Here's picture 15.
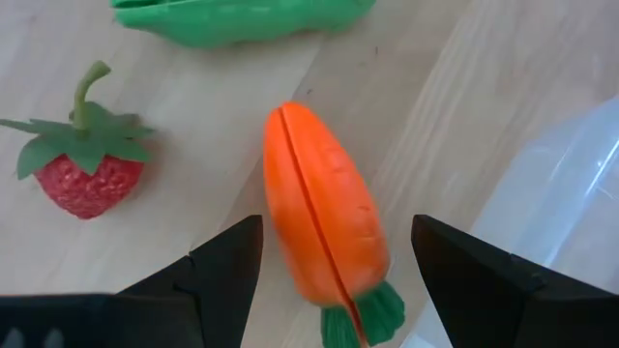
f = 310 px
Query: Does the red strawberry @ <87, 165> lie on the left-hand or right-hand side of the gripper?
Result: left
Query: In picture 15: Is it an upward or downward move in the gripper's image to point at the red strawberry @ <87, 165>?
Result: up
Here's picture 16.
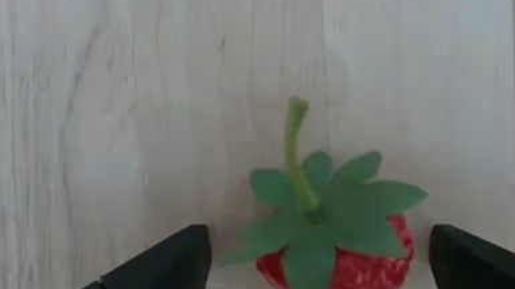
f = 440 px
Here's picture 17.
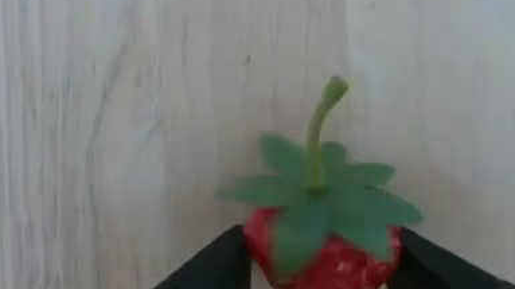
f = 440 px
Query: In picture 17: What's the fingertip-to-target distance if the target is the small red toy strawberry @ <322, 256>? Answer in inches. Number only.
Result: 0.8
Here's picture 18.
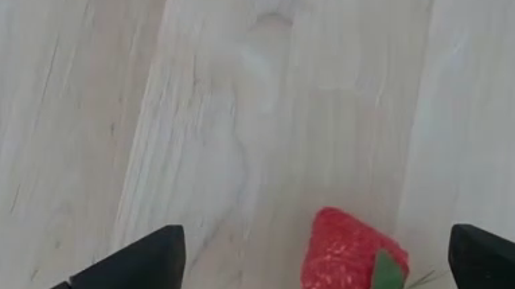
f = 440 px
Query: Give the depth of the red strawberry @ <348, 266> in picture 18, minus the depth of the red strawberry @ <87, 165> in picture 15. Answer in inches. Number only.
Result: 1.4
